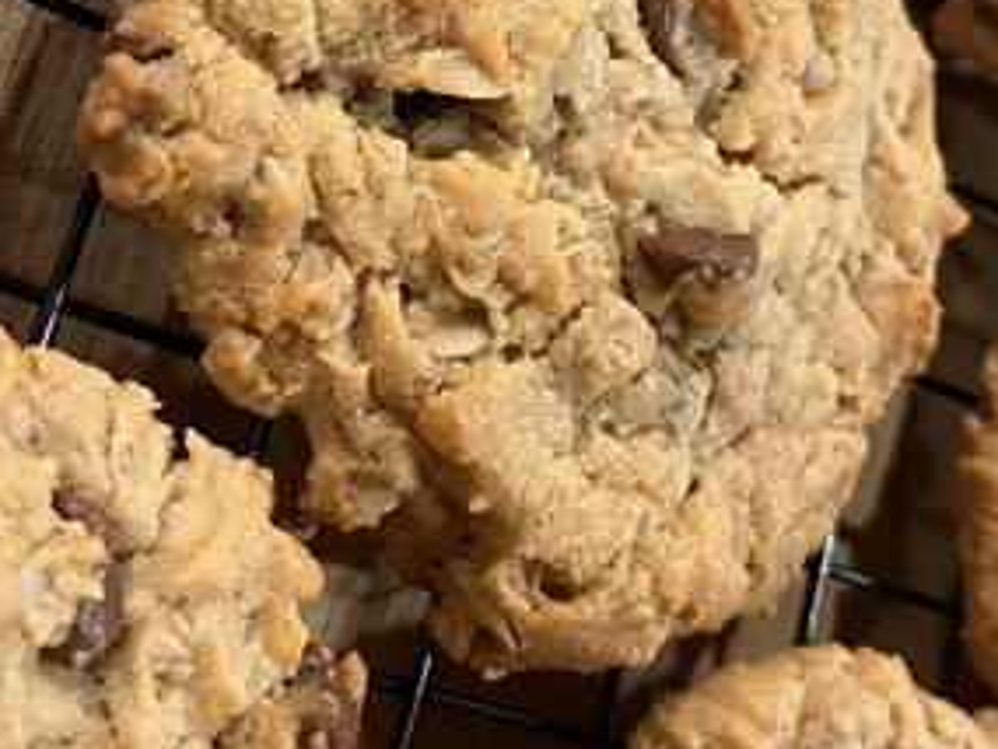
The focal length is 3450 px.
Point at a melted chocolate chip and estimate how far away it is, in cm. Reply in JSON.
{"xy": [103, 600], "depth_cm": 24.0}
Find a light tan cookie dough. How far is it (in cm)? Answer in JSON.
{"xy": [534, 110], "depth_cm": 27.0}
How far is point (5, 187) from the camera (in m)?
0.277
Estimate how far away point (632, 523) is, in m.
0.272
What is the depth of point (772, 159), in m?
0.287
